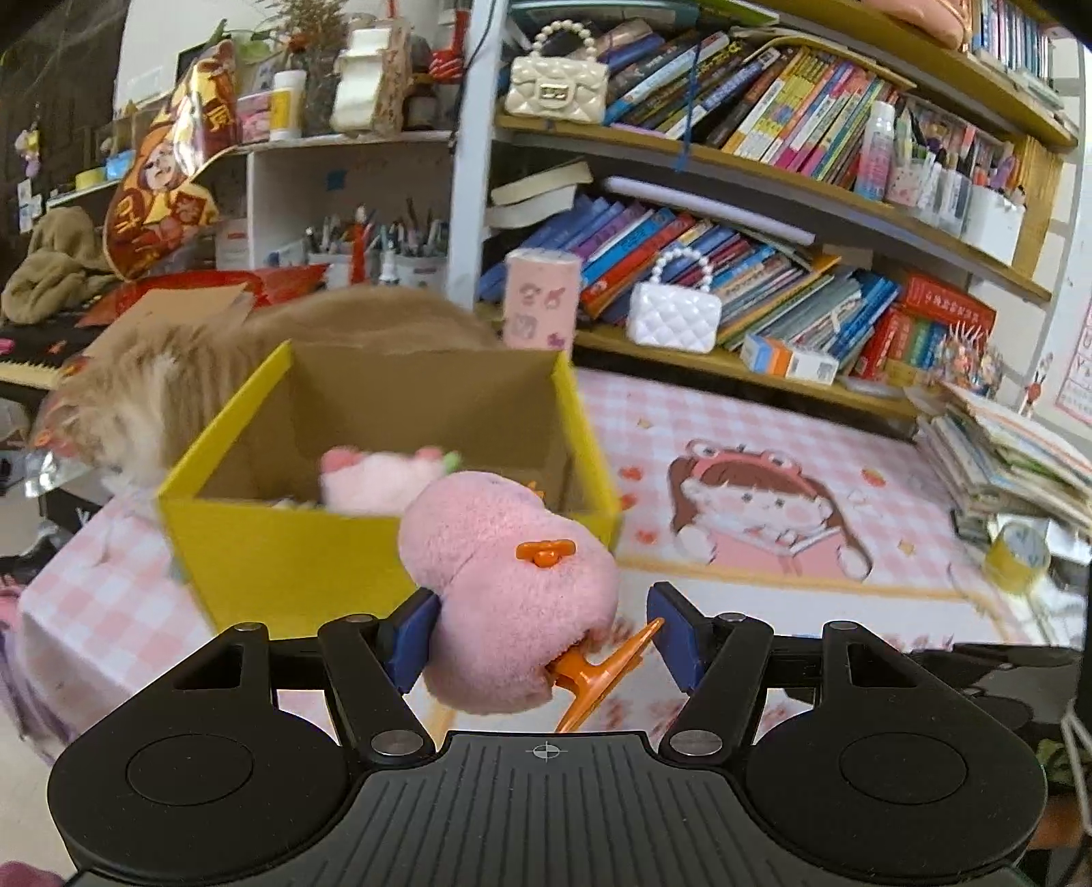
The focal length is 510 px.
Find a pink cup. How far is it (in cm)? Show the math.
Position in the image: (540, 301)
Endpoints: (504, 297), (578, 304)
Size in pixels = sqrt((578 - 504)^2 + (304 - 297)^2) = 74 px
True size: about 8.3 cm
Depth = focal length * true size / size in pixels = 510 * 8.3 / 74 = 57.2 cm
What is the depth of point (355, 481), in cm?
28.8
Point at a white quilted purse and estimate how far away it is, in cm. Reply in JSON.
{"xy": [673, 318], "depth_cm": 65.1}
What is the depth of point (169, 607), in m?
0.272
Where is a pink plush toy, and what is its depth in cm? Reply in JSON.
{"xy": [509, 587], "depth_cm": 11.6}
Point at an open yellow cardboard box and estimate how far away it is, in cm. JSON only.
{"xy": [287, 546], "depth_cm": 22.3}
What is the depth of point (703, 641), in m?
0.101
